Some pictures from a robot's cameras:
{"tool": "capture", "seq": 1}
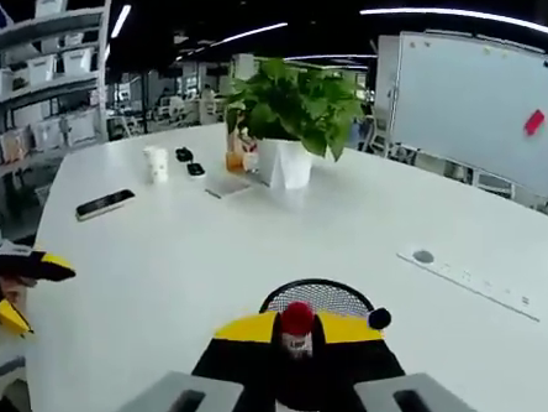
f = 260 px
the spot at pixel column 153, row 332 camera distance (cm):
26
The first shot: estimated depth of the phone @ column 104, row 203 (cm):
55
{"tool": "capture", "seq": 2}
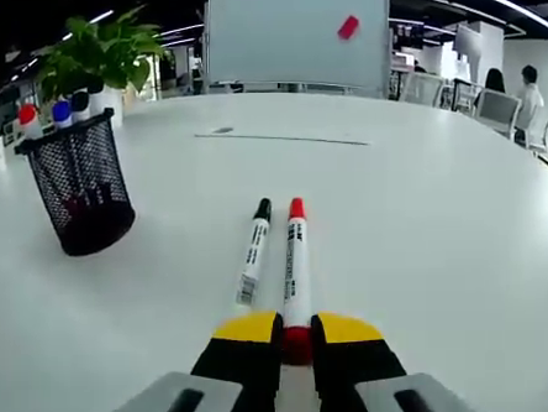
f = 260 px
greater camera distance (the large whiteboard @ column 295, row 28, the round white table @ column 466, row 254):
large whiteboard
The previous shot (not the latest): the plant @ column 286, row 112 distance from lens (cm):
54
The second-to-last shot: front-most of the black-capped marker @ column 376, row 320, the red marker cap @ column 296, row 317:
red marker cap
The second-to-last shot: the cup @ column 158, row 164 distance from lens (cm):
68
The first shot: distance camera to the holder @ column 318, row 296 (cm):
21
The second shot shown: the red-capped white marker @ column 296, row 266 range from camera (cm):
15
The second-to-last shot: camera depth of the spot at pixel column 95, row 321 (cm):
26
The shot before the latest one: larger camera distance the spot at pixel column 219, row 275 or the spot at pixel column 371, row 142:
spot at pixel column 371, row 142
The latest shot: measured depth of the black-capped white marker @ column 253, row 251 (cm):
16
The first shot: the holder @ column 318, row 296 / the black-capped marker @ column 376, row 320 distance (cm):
7
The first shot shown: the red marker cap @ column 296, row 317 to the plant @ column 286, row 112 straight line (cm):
50
